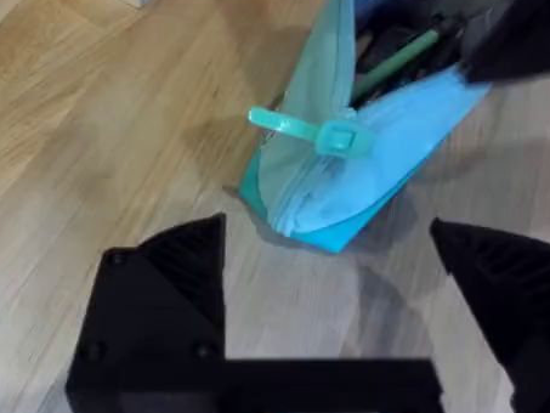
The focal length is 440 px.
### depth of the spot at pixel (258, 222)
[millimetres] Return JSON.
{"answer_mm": 290}

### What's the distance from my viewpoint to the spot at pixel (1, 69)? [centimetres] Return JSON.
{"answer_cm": 30.4}

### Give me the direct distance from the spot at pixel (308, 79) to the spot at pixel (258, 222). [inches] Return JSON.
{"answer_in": 3.7}

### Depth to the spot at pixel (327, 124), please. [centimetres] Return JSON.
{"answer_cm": 22.4}

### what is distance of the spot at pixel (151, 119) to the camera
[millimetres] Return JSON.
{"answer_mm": 308}

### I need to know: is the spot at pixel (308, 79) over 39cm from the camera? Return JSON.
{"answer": false}

